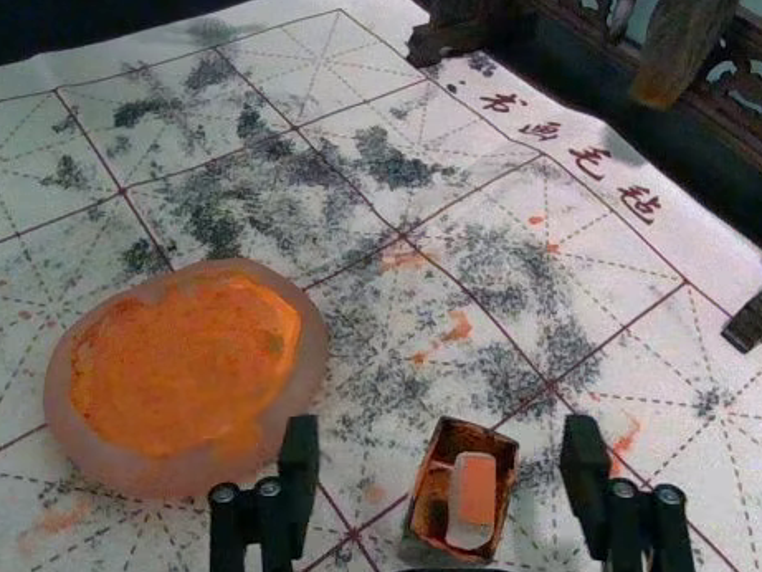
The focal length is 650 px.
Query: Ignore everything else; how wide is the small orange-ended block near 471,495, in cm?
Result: 1.1 cm
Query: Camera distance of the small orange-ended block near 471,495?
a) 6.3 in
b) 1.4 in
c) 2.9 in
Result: a
